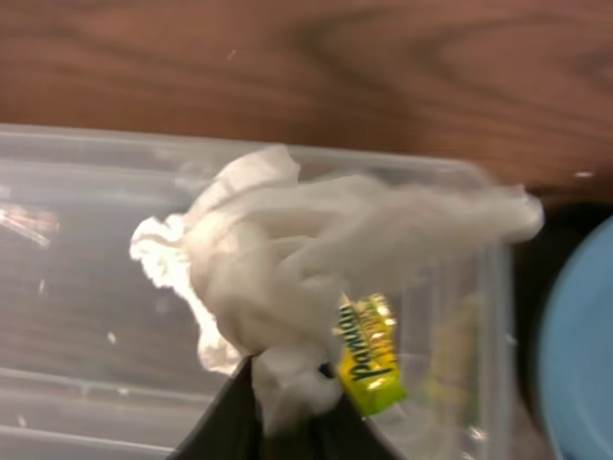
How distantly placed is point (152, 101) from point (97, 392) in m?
0.196

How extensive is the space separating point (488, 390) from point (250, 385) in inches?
8.42

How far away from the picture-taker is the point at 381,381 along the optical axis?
21.9cm

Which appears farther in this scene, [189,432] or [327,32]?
[327,32]

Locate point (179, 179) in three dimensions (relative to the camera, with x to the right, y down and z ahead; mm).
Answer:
(-85, -34, 273)

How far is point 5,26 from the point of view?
0.300m

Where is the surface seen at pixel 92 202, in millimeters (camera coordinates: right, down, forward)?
(-143, -18, 268)

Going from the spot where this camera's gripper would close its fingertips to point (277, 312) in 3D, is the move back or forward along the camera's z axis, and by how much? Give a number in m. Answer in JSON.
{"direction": "back", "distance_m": 0.017}

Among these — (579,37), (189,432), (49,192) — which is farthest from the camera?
(579,37)

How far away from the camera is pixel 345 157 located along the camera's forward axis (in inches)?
10.95

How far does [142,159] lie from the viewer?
10.87 inches

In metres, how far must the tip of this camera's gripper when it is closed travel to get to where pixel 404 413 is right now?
0.175

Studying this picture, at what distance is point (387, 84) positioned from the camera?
11.41 inches

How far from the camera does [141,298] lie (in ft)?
0.835

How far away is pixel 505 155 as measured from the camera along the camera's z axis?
0.914ft

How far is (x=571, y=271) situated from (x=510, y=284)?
0.032 metres

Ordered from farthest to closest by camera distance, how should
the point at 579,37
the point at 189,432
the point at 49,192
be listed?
the point at 579,37 > the point at 49,192 > the point at 189,432

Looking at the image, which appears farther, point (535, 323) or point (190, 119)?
point (190, 119)

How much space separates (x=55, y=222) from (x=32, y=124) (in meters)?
0.078

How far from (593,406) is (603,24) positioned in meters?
0.254

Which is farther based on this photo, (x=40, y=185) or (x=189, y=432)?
(x=40, y=185)

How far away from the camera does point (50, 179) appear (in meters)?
0.271

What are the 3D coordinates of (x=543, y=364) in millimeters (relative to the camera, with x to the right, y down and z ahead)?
(122, 70, 221)

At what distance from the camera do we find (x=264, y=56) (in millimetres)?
295

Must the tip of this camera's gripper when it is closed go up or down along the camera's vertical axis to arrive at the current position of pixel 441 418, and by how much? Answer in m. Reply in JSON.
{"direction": "down", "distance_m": 0.075}

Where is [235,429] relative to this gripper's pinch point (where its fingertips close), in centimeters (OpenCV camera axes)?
(-0.3, -0.4, -3.4)

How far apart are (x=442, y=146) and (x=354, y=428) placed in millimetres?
248
